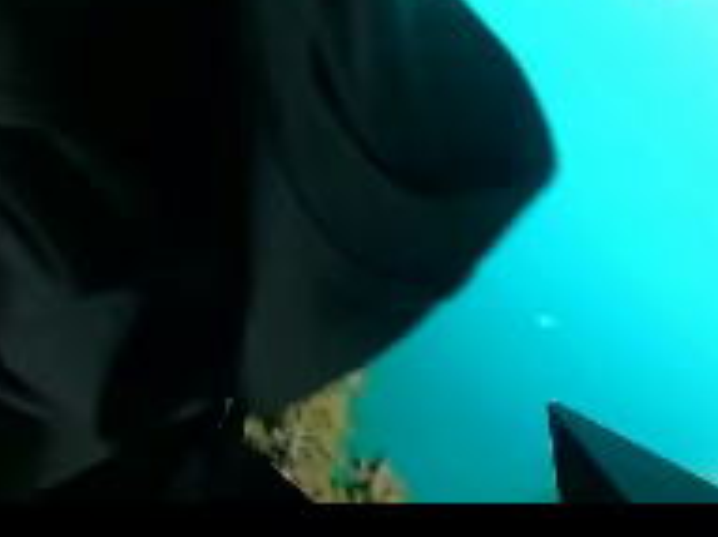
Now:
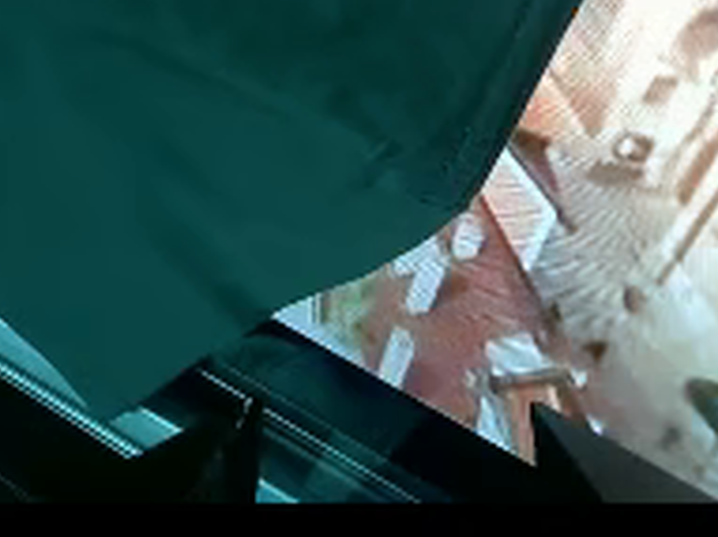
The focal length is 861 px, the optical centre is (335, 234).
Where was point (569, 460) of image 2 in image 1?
on the gripper
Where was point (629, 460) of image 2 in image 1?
on the gripper
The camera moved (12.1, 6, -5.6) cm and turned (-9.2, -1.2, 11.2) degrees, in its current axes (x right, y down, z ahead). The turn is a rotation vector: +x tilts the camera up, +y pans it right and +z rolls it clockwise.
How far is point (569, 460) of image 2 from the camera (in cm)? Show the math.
Same point in image 1: it moves with the camera, so can't triangulate
Estimated depth ≈ 16.1 cm
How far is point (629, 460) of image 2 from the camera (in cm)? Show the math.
Same point in image 1: it moves with the camera, so can't triangulate
Estimated depth ≈ 15.5 cm
